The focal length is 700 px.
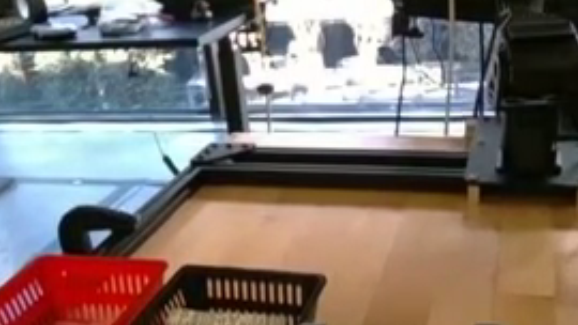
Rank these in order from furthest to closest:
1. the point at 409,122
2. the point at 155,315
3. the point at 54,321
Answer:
the point at 409,122, the point at 54,321, the point at 155,315

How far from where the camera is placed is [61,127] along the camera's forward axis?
3.90m

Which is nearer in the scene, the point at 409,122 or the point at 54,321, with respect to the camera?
the point at 54,321

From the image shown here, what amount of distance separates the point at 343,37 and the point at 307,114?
40.4cm

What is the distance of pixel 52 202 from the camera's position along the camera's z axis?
296.3 centimetres

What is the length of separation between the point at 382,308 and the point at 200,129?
3.06 m

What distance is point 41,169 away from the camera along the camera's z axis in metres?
3.33

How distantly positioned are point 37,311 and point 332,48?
2.81 m

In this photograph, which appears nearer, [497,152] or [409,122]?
[497,152]

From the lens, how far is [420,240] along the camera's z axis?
62.6cm

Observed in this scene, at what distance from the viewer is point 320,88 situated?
130.37 inches

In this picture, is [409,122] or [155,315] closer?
[155,315]

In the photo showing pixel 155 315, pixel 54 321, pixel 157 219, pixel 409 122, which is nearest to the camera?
pixel 155 315

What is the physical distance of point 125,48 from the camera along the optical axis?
1.94m

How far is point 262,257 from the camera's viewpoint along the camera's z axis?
0.63 meters

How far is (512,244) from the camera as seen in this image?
600 millimetres

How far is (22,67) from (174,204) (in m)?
3.23

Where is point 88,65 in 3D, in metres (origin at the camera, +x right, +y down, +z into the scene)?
(-0.991, -0.475, 3.587)

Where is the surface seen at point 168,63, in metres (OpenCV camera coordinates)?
(-0.581, -0.474, 3.482)

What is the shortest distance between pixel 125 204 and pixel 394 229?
7.669 ft

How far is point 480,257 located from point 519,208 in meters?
0.11

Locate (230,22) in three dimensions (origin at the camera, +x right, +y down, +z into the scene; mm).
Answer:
(-167, -403, 2087)

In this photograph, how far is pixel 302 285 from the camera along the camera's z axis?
480mm
